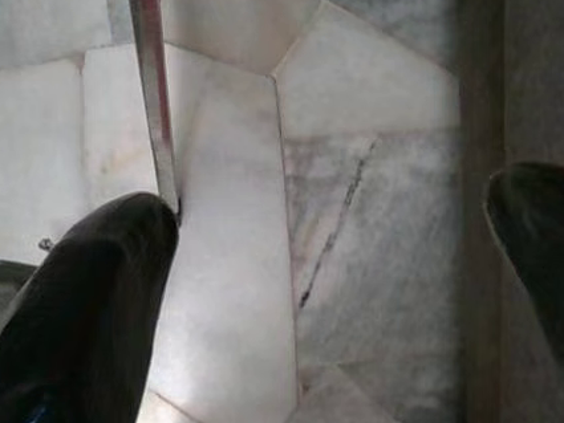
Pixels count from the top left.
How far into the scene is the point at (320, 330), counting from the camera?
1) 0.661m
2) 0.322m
1)
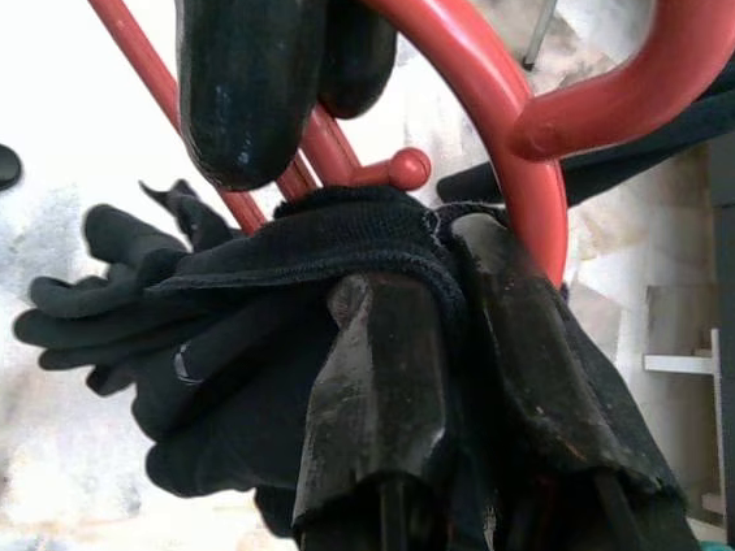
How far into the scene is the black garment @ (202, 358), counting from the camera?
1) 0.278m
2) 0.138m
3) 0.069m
2)
